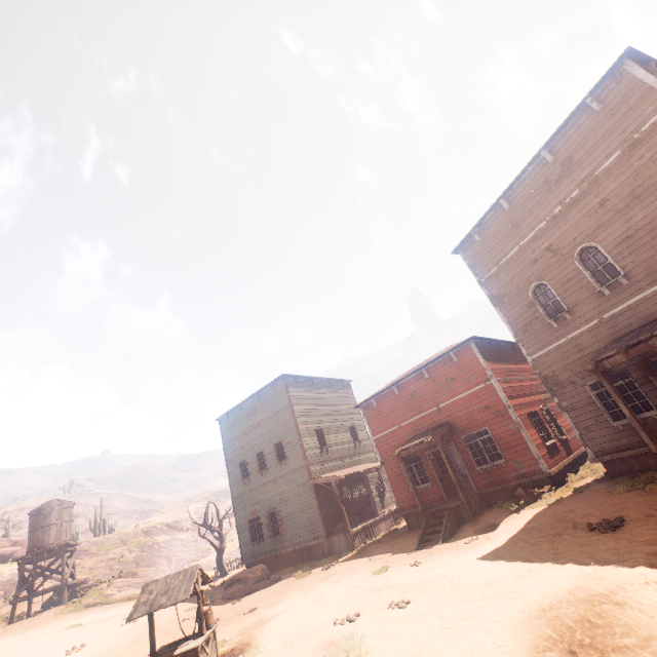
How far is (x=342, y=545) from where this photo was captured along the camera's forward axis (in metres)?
17.9

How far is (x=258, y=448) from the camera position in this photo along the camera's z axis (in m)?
23.4

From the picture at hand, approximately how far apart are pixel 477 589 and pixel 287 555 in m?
16.4

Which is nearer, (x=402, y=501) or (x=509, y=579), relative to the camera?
(x=509, y=579)

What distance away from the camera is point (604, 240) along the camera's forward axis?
1079 cm

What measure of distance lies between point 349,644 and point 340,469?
16217mm

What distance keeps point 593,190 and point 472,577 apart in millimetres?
12244

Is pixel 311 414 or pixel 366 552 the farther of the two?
pixel 311 414

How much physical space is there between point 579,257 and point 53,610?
112ft

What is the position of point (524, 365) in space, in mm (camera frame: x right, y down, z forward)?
(10939, 2096, 18375)

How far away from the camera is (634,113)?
9773mm

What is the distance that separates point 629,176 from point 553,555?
1096 centimetres

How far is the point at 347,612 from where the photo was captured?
28.6ft

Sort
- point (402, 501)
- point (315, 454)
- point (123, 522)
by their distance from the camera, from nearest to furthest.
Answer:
point (402, 501), point (315, 454), point (123, 522)

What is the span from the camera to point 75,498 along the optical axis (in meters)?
63.9

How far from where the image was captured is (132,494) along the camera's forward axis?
76000mm

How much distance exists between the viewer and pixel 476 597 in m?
6.90

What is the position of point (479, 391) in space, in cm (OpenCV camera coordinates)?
(697, 291, 1512)

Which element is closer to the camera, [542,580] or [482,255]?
[542,580]

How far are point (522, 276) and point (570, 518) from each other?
339 inches

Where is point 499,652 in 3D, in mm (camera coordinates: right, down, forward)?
(2553, 4837, 4906)

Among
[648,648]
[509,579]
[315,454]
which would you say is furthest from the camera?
[315,454]

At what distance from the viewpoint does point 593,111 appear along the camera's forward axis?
10664 mm
